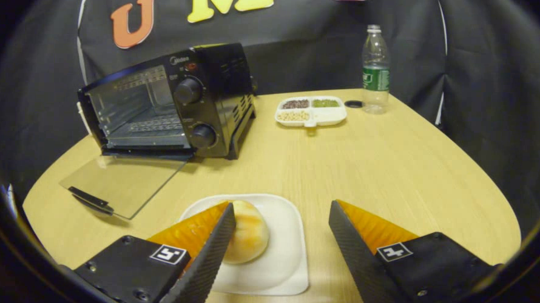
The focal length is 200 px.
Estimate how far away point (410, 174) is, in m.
0.217
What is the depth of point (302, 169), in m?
0.276
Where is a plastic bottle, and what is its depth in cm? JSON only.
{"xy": [375, 55], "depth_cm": 33.6}
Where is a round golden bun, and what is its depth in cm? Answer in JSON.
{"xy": [249, 242], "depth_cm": 13.3}
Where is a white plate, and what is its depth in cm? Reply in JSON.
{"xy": [324, 116], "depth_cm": 39.8}
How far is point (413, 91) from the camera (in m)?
0.667
